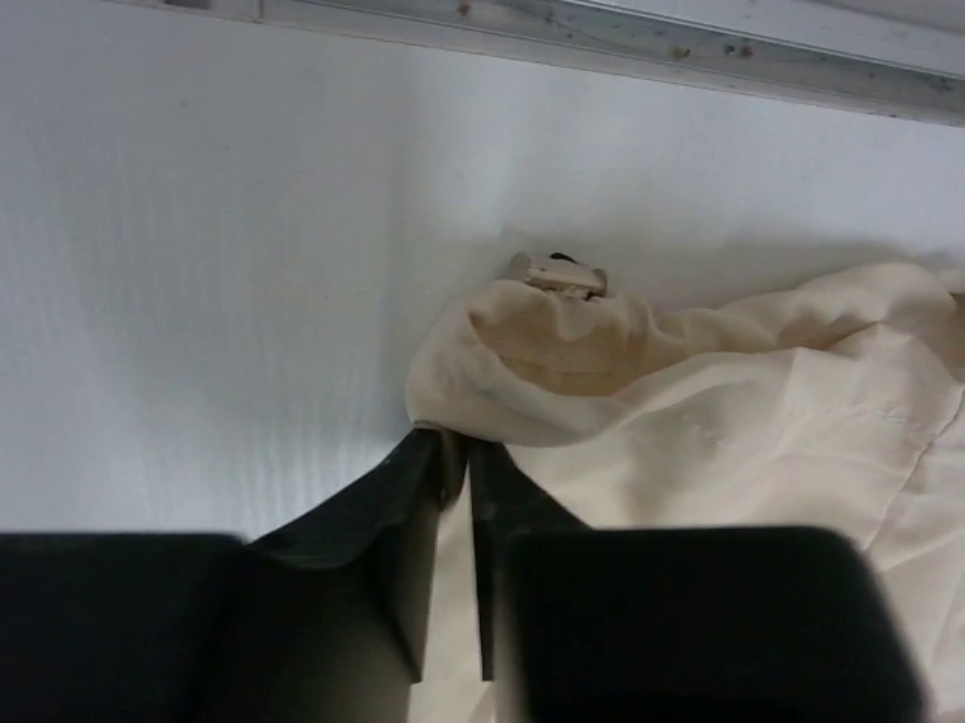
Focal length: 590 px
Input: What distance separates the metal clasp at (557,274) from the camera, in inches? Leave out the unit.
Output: 5.6
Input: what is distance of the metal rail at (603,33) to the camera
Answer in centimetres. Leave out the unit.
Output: 14.3
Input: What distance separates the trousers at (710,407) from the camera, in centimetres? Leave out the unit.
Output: 15.1
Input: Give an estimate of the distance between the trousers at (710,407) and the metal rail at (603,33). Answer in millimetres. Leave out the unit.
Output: 97
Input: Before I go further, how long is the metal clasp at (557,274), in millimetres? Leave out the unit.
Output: 24
